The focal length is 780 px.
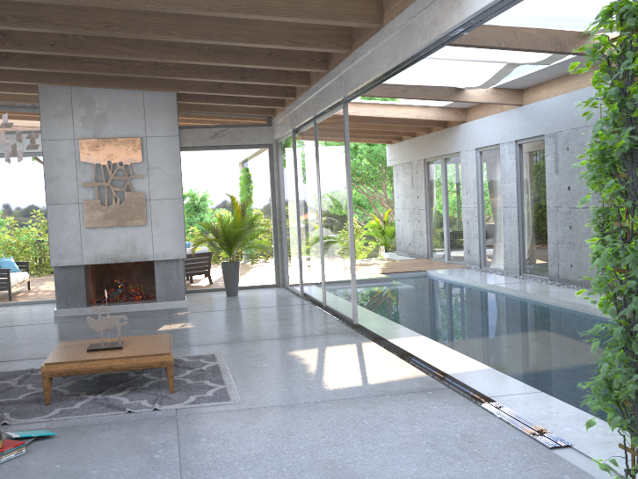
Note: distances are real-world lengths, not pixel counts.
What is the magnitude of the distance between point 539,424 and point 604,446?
56 cm

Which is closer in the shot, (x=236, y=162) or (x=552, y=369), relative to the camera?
(x=552, y=369)

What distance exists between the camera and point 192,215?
14327mm

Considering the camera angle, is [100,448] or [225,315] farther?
[225,315]

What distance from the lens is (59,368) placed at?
6238mm

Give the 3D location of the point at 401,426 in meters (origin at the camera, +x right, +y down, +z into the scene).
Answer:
(0.55, 1.26, 5.21)

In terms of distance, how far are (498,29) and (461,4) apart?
4312mm

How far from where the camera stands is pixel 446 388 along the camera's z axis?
6212mm

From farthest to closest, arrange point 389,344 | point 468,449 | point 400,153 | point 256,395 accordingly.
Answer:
point 400,153, point 389,344, point 256,395, point 468,449

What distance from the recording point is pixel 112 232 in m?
12.0

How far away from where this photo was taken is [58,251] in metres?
11.8

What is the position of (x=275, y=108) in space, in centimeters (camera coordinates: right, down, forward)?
(-78, -233, 1393)

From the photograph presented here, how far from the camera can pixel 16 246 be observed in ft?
45.1

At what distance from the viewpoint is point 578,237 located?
12.3 metres

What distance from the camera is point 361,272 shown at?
16.4 m

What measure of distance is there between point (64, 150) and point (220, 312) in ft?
11.2

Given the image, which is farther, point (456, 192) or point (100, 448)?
point (456, 192)

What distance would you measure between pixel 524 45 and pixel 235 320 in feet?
16.8

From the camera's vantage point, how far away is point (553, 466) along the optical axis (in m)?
4.31

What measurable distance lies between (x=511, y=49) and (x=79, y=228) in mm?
6768

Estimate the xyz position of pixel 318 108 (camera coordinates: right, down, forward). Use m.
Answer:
(-0.01, -1.74, 10.37)

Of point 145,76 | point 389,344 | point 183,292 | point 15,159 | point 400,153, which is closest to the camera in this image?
point 389,344

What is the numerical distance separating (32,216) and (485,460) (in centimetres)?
1123
